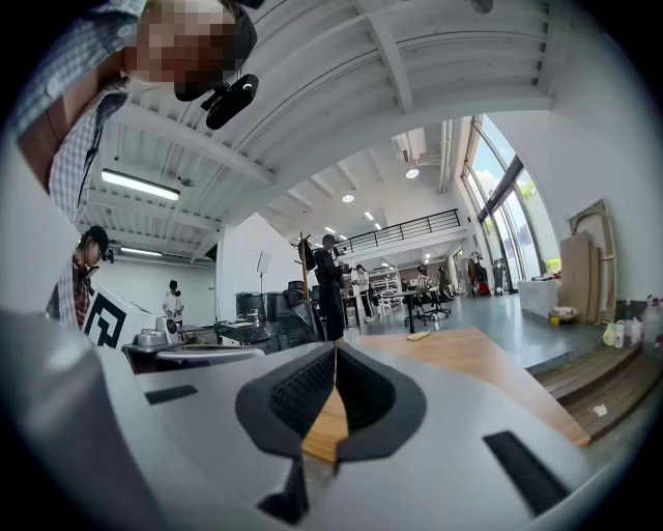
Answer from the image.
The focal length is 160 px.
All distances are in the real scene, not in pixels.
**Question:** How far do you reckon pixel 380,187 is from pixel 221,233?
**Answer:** 5.81 meters

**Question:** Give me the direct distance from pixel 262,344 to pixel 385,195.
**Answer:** 6.47 meters

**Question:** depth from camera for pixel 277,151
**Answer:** 1.67 meters

